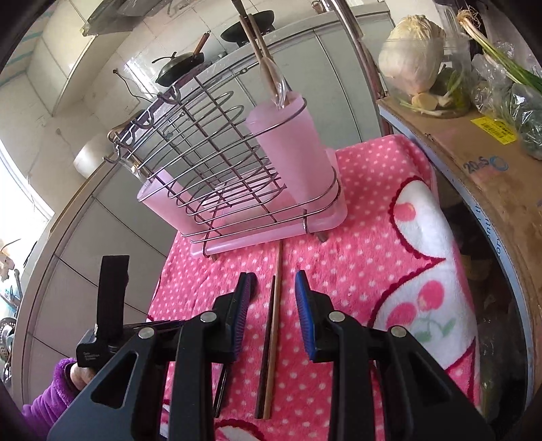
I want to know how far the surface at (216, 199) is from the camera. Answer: about 39.3 cm
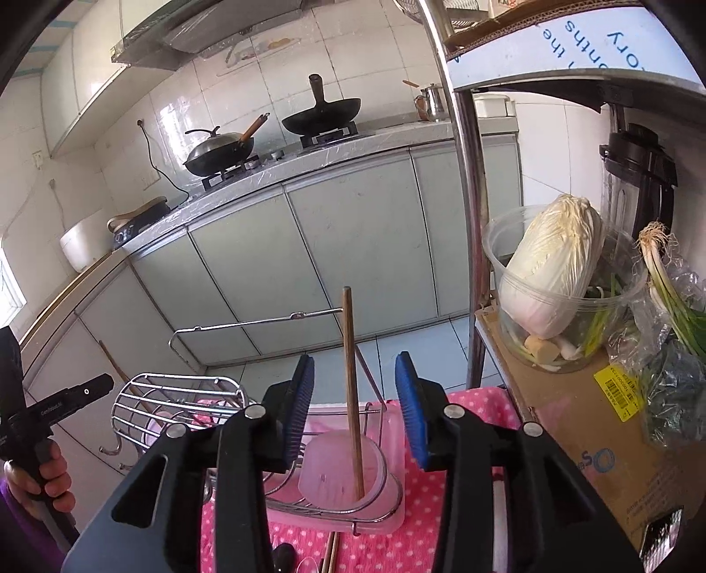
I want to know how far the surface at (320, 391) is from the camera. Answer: about 101.4 cm
